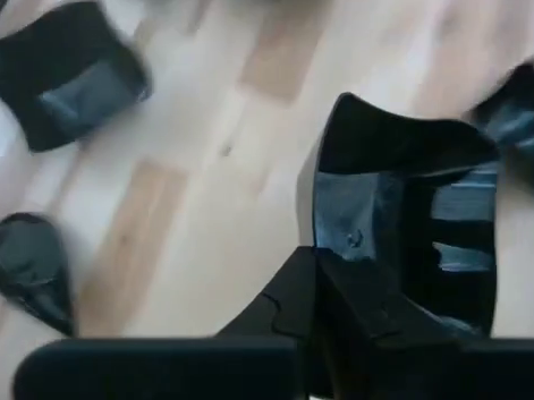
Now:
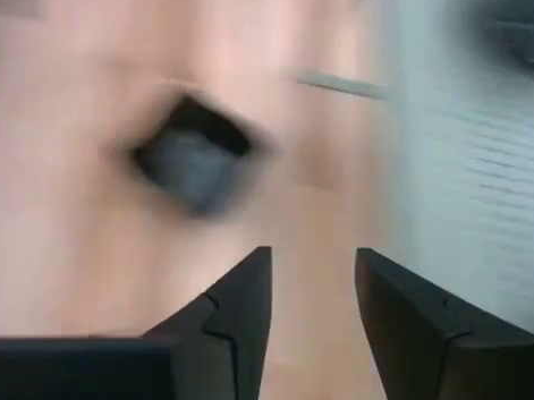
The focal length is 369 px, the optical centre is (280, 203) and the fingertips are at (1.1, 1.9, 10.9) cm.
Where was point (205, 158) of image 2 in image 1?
out of view
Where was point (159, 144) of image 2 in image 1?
[493, 110]
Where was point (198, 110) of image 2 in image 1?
out of view
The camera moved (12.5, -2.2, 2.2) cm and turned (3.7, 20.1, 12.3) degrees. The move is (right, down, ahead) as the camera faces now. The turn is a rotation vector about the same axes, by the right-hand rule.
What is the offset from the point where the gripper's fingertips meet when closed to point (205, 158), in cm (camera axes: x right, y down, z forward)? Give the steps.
Same point in image 1: out of view, so can't triangulate
Depth ≈ 30.8 cm
Right of the camera = (x − centre x) × depth ÷ focal length = (205 − 280) × 30.8 ÷ 369 = -6.3 cm
Down from the camera = (y − centre y) × depth ÷ focal length = (158 − 203) × 30.8 ÷ 369 = -3.8 cm
From the fingertips = (right, down, depth) − fingertips = (-6.3, -3.8, 30.8) − (1.1, 1.9, 10.9) = (-7.4, -5.7, 19.9) cm
Would closing now pinch that exact spot? no
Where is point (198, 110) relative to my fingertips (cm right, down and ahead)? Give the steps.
Same point in image 1: out of view, so can't triangulate
Depth ≈ 32.0 cm
Right of the camera = (x − centre x) × depth ÷ focal length = (198 − 280) × 32.0 ÷ 369 = -7.1 cm
Down from the camera = (y − centre y) × depth ÷ focal length = (110 − 203) × 32.0 ÷ 369 = -8.1 cm
From the fingertips = (right, down, depth) − fingertips = (-7.1, -8.1, 32.0) − (1.1, 1.9, 10.9) = (-8.2, -10.0, 21.1) cm
Would closing now pinch that exact spot? no
